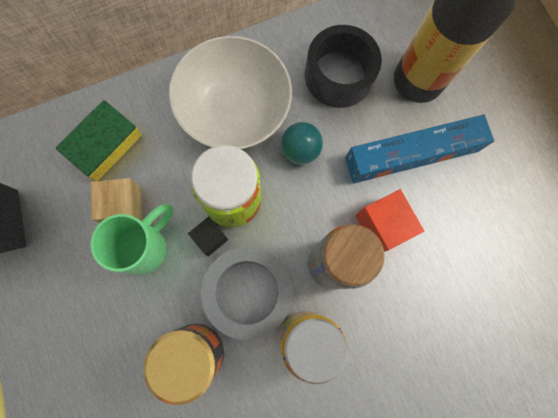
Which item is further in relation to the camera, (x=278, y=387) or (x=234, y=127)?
(x=234, y=127)

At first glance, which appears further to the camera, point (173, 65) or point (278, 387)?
point (173, 65)

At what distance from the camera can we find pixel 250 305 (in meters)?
0.57

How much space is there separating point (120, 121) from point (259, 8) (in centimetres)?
75.1

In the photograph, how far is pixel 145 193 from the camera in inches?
23.28

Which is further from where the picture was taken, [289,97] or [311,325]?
[289,97]

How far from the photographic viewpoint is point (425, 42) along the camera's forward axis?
0.52 meters

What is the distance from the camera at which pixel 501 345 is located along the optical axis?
0.57 meters

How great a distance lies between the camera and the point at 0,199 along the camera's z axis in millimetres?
537

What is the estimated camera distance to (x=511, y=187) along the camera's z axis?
0.61 meters

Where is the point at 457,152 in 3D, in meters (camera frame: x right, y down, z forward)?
(0.240, -0.076, 0.578)

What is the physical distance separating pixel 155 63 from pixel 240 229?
0.28 metres

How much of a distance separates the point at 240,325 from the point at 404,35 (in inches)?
18.97

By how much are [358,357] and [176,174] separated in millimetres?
345

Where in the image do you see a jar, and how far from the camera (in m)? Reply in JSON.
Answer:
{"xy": [227, 185], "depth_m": 0.470}

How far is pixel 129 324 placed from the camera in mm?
558

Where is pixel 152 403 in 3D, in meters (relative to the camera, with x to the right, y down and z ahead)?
(-0.159, 0.244, 0.541)

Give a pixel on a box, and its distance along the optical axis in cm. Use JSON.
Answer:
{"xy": [390, 220], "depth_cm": 53.4}

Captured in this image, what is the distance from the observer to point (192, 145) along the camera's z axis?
60.6 cm

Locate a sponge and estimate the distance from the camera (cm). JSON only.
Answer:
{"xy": [99, 141], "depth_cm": 56.8}

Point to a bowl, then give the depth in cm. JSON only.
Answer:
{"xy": [230, 92], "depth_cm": 61.9}
